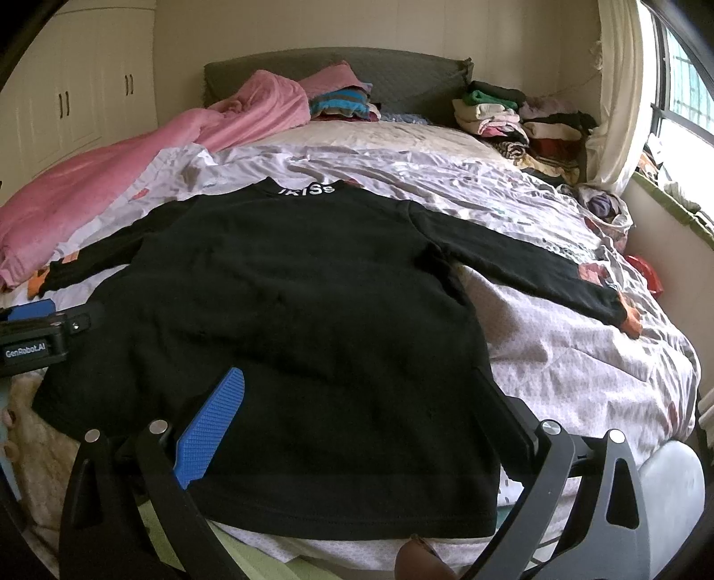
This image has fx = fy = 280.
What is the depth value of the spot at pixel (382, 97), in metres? 1.647 metres.
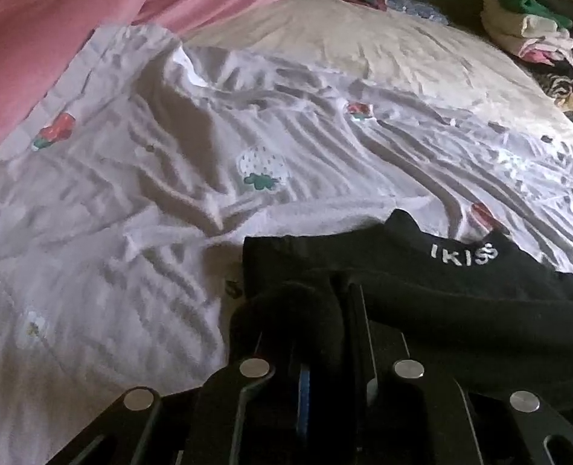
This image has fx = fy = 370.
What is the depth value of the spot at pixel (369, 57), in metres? 0.835 metres.
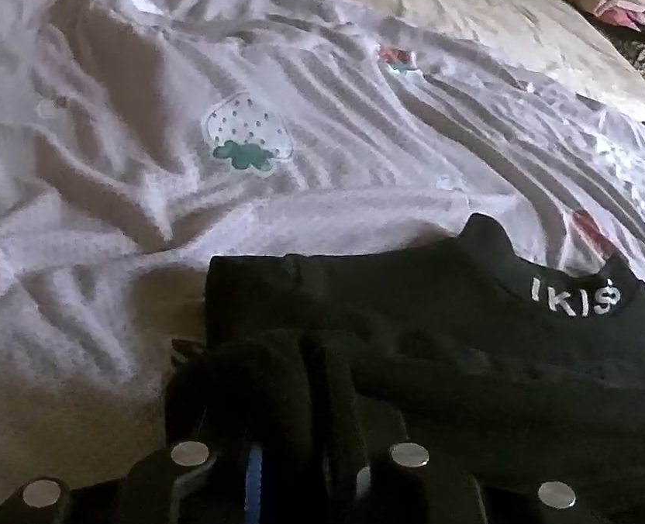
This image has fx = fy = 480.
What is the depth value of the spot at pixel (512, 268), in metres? 0.267 metres.
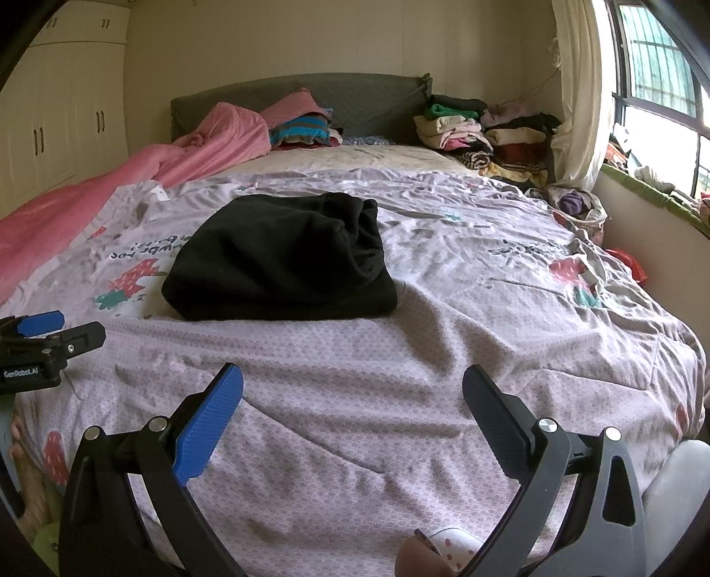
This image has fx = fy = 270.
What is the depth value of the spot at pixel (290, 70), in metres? 1.661 metres.
